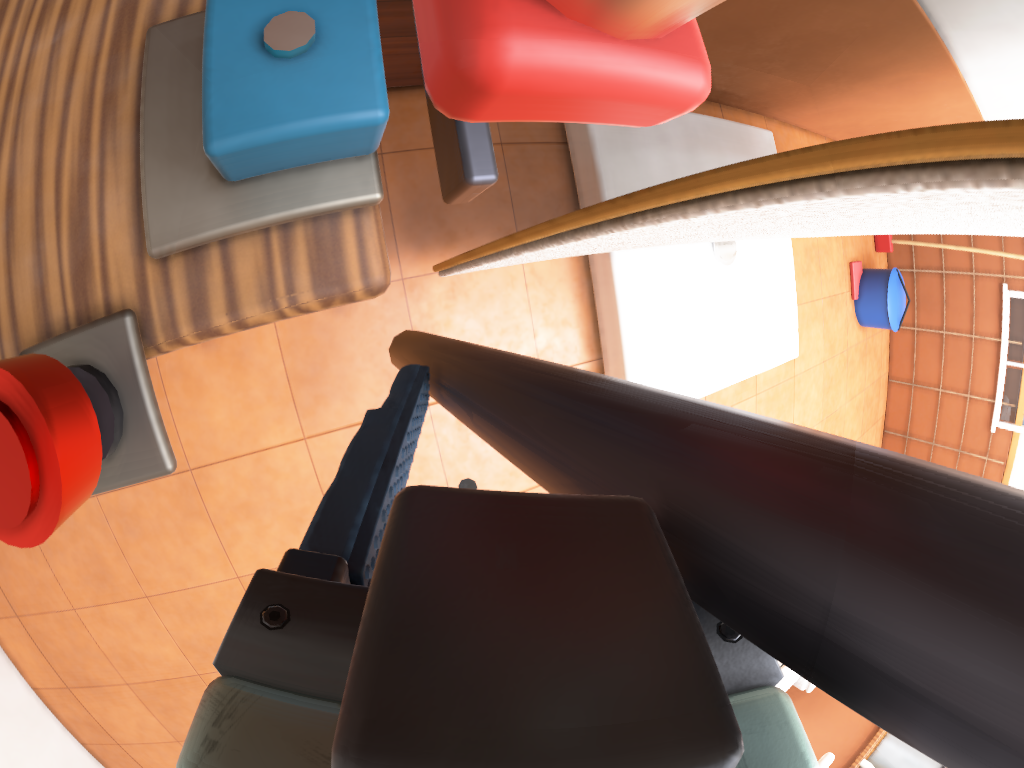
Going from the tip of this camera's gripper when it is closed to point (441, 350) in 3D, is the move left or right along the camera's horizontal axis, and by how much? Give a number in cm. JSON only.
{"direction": "left", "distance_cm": 2.2}

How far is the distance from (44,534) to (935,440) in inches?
148.71

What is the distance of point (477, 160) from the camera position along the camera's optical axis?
215mm

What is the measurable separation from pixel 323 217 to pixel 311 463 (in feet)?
3.00

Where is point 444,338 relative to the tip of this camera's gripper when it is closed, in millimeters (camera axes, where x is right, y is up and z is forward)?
(-26, 24, 34)

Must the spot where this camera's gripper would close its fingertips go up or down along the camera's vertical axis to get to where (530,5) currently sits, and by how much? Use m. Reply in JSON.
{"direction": "up", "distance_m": 0.054}

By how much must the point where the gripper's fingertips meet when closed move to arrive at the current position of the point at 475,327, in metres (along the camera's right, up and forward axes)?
(-0.089, 0.150, 0.971)

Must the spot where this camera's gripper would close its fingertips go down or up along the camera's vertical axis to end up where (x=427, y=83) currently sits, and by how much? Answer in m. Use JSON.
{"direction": "up", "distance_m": 0.050}

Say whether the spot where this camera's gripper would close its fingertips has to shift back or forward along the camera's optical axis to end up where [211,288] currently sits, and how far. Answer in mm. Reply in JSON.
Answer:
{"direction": "forward", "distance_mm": 61}

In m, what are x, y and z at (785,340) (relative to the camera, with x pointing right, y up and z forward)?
(1.082, 0.172, 1.505)

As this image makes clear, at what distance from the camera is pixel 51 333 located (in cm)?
18.0

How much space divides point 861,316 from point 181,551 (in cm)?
324.8

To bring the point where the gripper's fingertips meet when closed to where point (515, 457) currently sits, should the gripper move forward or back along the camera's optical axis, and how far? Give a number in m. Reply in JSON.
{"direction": "back", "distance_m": 0.070}

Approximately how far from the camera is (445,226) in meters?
1.06

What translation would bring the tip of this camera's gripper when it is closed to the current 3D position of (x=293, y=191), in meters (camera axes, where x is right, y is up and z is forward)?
(-0.127, 0.120, 0.059)

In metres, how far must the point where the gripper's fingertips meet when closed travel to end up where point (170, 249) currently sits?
0.22

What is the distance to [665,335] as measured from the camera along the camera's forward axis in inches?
48.64

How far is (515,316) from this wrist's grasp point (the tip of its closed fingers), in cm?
102.8

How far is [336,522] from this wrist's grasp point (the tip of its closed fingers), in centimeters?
9.5

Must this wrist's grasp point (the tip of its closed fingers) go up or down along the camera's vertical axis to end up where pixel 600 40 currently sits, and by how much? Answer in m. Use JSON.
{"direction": "up", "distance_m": 0.053}
